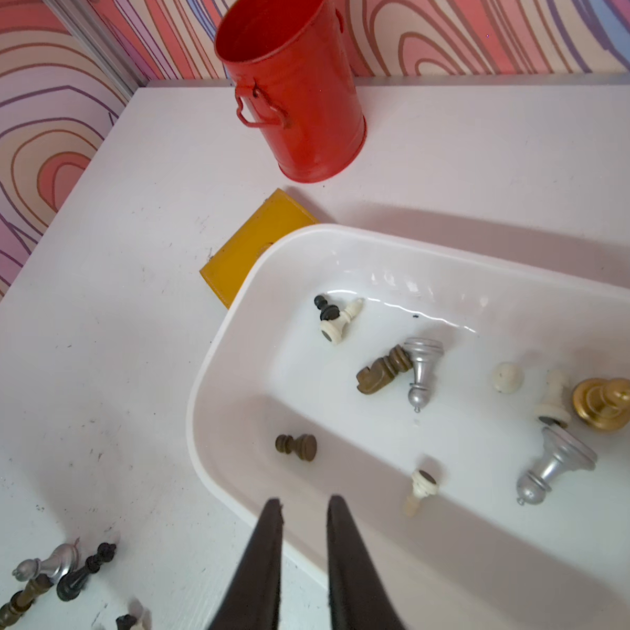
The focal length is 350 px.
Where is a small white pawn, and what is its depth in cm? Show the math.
Location: (423, 484)
Edge pixels: (404, 502), (432, 476)
Size in pixels = sqrt((432 - 404)**2 + (502 - 476)**2) = 38 px
Actual size ~ 2.3 cm
Distance = focal length * actual size / size in pixels = 350 * 2.3 / 38 = 21.2 cm
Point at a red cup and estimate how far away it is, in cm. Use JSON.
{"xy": [280, 49], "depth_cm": 24.7}
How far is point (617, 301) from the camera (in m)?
0.16
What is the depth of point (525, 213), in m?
0.26
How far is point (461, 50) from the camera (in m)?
0.32
